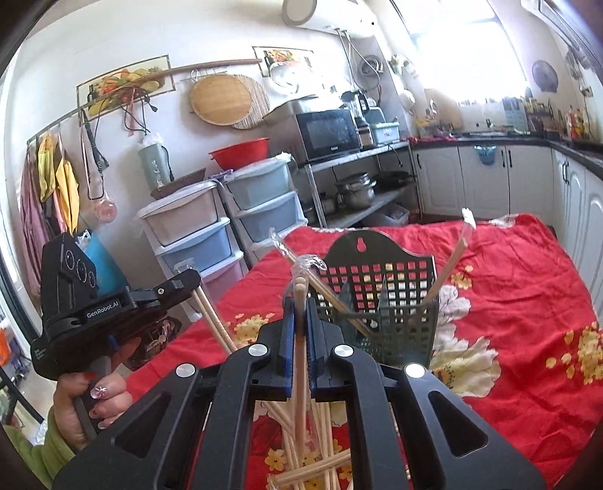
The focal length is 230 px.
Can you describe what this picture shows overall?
A wide-angle view of a kitchen, with a table covered by a patterned cloth in the foreground and a dark perforated basket on it. A gripper reaches in among some thin sticks, and a hand holds another black device at the left. Behind the table are stacked drawers, a metal shelf, white cabinets and a bright window.
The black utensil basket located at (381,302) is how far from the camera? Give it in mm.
The black utensil basket located at (381,302) is at a depth of 229 millimetres.
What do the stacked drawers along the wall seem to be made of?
Plastic
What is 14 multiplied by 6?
84
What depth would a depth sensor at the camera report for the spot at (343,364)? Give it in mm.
The range from the camera to the spot at (343,364) is 75 millimetres.
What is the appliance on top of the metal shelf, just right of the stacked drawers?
It is a microwave oven.
